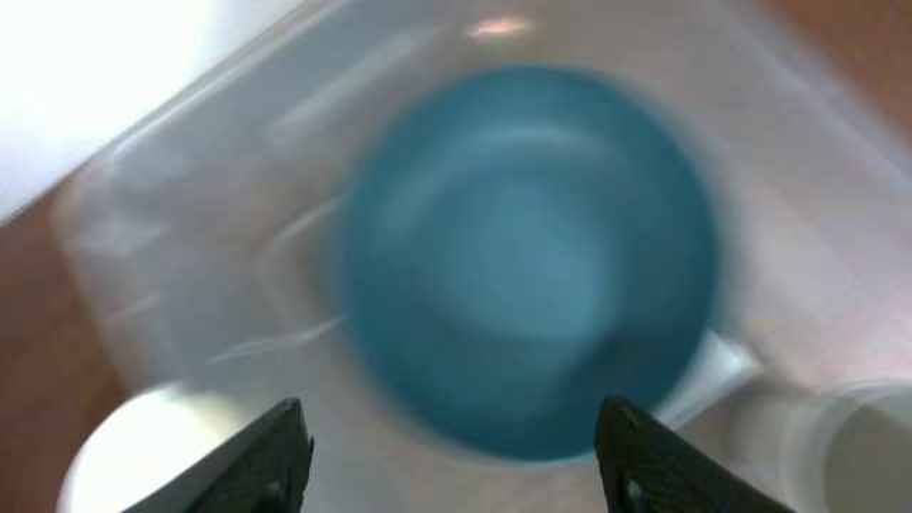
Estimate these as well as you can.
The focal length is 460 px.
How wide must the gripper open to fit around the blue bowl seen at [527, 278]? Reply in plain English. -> The estimated width of the blue bowl seen at [527, 278] is 19.6 cm.
